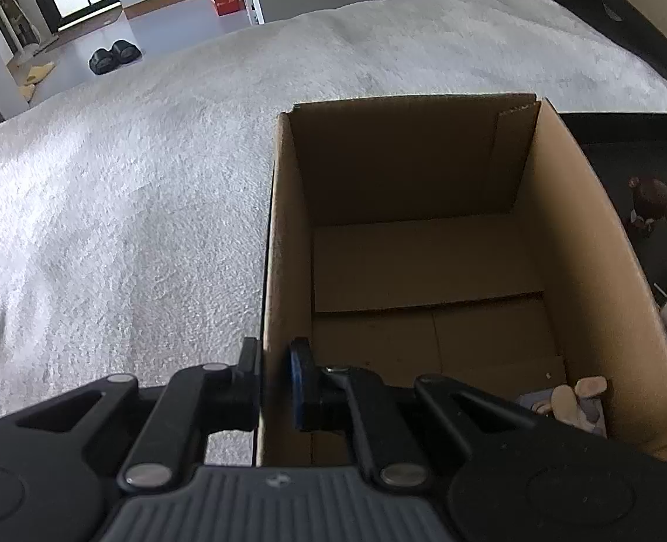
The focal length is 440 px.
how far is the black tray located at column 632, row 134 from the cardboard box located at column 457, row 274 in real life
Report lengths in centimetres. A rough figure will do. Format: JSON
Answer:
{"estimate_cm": 24}
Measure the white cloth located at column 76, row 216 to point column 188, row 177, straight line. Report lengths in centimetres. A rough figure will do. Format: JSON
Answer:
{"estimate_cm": 12}
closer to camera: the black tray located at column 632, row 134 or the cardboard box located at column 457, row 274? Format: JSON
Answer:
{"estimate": "cardboard box"}
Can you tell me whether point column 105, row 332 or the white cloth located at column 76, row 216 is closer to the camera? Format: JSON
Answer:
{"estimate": "point column 105, row 332"}
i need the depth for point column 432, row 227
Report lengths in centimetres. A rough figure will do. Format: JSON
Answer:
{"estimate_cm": 27}
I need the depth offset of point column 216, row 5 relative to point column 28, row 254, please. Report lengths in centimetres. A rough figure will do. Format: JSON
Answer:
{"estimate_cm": 146}
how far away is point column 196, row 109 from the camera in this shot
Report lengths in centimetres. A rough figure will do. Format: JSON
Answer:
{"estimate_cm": 45}
